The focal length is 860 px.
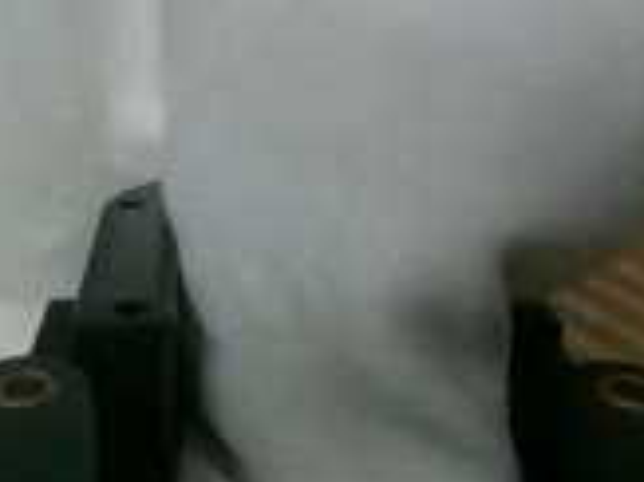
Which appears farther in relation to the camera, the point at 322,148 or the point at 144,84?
the point at 144,84

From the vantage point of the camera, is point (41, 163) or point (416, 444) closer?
point (416, 444)

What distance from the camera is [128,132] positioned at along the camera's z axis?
104mm

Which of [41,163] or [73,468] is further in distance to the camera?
[41,163]

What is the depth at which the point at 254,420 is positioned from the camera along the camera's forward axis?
79mm

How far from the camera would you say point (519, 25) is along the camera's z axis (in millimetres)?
63

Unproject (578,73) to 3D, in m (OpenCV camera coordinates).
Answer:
(0.017, -0.012, 0.062)

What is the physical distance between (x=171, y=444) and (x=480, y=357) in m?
0.029

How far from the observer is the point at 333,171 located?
7.2 centimetres

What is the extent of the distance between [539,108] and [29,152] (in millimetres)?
66

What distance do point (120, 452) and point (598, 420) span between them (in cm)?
4.2

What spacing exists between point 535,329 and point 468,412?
0.017m

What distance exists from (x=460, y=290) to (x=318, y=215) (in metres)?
0.013

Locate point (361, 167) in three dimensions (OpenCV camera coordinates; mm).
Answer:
(3, -6, 70)

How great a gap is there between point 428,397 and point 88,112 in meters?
0.055

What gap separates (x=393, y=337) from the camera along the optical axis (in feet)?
0.234

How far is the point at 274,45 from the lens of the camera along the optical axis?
0.240 feet

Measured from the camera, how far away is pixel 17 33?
0.098 meters

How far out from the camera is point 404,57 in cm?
6.6

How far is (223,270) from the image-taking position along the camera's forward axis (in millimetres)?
81

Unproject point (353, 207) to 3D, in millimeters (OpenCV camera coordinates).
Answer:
(2, -3, 71)
